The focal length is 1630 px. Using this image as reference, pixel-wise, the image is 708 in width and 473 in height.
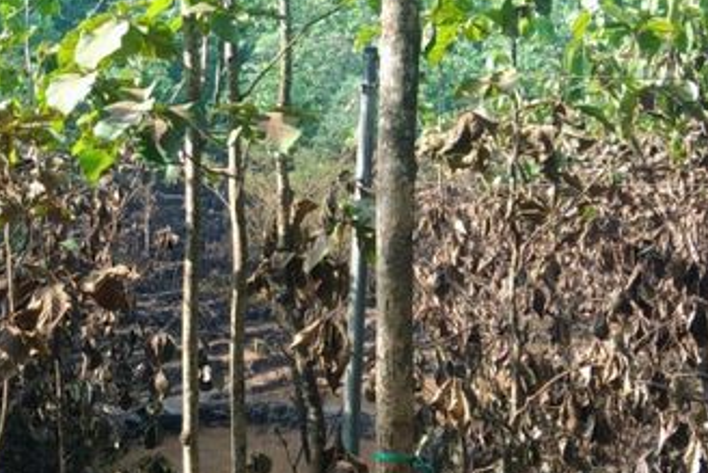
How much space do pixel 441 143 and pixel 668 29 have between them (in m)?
1.72

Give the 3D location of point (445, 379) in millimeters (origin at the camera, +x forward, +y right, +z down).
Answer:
(7899, 444, 691)

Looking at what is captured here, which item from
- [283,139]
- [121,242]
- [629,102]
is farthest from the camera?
[121,242]

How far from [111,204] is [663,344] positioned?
277cm

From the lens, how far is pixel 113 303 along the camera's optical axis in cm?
552

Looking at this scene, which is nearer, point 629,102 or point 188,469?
point 188,469

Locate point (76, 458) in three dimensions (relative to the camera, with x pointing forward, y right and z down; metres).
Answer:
(8.69, -1.48, 1.19)

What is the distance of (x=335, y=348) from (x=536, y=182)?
3437 millimetres

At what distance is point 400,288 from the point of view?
4.09 m

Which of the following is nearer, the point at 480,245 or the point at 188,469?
the point at 188,469

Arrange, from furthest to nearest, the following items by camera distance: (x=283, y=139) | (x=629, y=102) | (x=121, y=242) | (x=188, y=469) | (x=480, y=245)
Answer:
1. (x=121, y=242)
2. (x=480, y=245)
3. (x=629, y=102)
4. (x=188, y=469)
5. (x=283, y=139)

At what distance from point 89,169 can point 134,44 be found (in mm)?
399

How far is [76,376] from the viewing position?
27.4ft

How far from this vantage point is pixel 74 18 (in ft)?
85.2

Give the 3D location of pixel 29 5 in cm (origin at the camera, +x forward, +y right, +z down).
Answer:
(861, -171, -121)

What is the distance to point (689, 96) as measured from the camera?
795 centimetres

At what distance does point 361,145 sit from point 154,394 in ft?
8.62

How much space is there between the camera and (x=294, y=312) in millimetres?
5461

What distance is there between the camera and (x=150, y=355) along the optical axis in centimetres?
782

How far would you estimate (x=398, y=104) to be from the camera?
406 centimetres

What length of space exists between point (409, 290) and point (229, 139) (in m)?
1.23

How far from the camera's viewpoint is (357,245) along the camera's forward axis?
17.7 feet
